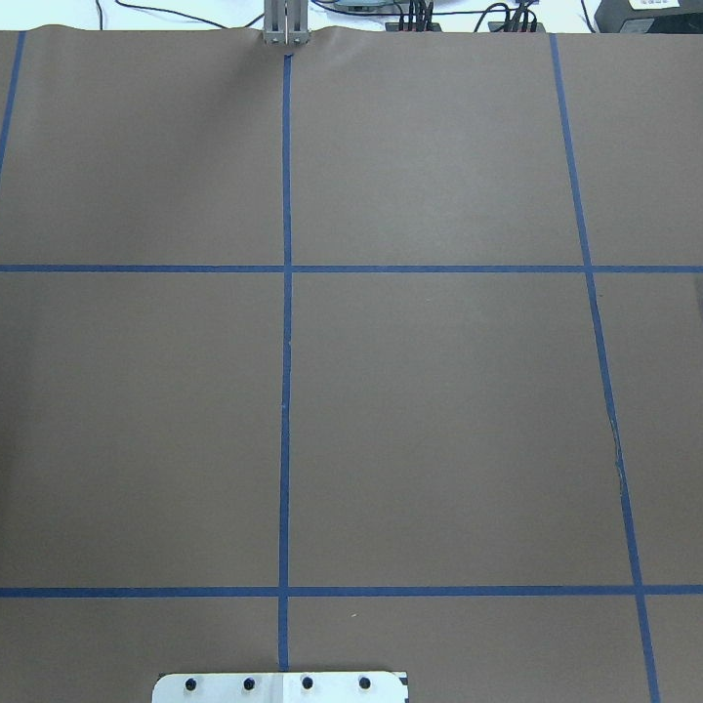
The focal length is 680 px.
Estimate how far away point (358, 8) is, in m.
1.18
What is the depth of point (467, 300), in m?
0.89
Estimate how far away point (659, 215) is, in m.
0.94
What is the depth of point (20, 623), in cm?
74.0
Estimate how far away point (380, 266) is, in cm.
90.2
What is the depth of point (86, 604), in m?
0.75
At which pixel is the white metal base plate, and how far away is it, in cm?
(286, 687), 71.0 cm
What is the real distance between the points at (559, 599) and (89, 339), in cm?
64.1
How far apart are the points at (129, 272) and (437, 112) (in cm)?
50.1
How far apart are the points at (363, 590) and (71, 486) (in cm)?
35.9
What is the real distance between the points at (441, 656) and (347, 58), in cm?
83.4
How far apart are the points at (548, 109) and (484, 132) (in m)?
0.10
